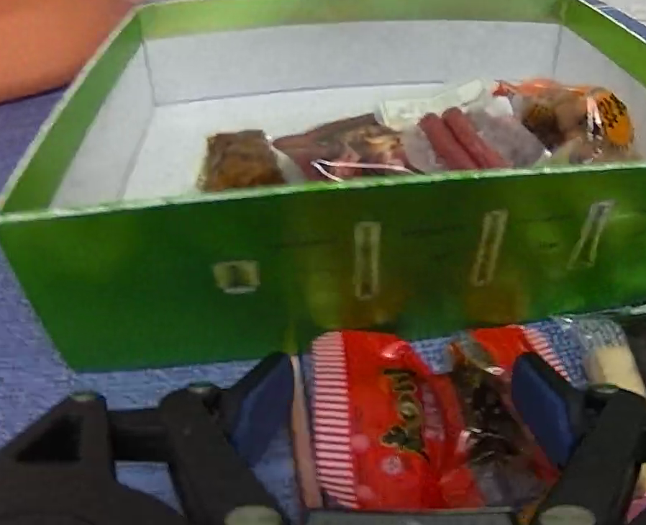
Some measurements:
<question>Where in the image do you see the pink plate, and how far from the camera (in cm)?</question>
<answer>Can't see any pink plate</answer>
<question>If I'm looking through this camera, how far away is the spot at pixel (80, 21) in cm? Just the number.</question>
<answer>34.2</answer>
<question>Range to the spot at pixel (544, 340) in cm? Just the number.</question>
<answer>17.3</answer>
